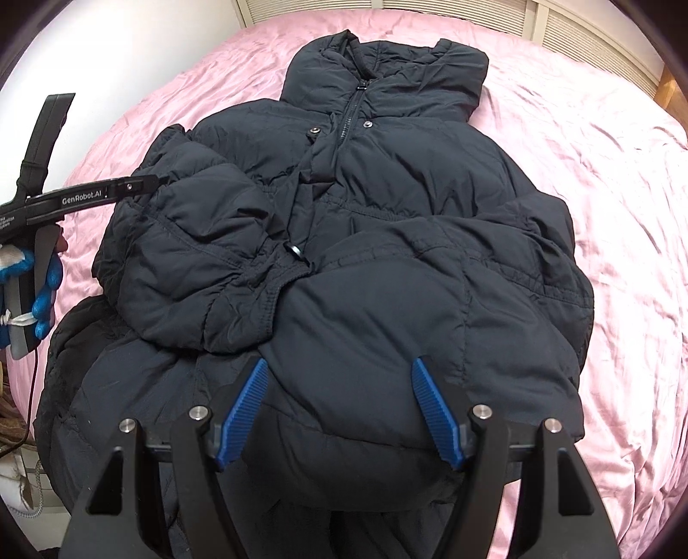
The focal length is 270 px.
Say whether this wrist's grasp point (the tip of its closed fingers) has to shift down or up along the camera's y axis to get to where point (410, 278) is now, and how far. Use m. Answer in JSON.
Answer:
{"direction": "up", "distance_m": 0.042}

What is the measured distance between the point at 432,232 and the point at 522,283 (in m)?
0.071

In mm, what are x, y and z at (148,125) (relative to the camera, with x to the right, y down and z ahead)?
(-434, -370, 392)

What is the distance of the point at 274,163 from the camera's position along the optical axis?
0.243 m

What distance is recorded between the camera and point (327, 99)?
0.867 ft

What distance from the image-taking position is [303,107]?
275 millimetres

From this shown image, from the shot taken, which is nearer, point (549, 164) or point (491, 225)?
point (491, 225)

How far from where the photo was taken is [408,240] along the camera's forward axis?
0.151 meters

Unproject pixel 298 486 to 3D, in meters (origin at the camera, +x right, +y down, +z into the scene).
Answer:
(-0.023, 0.107, 0.113)

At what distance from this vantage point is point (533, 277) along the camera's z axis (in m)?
0.142

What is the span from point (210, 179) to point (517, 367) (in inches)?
10.37

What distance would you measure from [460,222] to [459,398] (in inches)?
4.68

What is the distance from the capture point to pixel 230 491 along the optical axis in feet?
0.384

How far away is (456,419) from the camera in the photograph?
0.069 meters

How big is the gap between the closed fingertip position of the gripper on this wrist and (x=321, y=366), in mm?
12

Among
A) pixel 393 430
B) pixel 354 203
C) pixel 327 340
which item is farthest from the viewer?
pixel 354 203

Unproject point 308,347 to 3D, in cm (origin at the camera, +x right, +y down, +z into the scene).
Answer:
(-1.7, 3.1, 13.9)

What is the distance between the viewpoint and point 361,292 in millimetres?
141

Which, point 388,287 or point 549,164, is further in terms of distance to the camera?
point 549,164

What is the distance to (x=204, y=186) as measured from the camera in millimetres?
195

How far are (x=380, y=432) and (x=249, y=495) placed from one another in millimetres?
95

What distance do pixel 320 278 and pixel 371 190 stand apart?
0.390ft

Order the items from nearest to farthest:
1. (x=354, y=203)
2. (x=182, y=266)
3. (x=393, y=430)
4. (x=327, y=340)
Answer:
(x=393, y=430) → (x=327, y=340) → (x=182, y=266) → (x=354, y=203)

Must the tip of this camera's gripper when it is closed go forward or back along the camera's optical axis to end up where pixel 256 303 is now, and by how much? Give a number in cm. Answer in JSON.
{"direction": "forward", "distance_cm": 3.2}

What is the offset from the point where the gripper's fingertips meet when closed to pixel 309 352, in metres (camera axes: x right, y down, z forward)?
(-0.018, -0.003, 0.009)

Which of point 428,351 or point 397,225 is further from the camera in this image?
point 397,225

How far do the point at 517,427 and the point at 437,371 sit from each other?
0.133ft
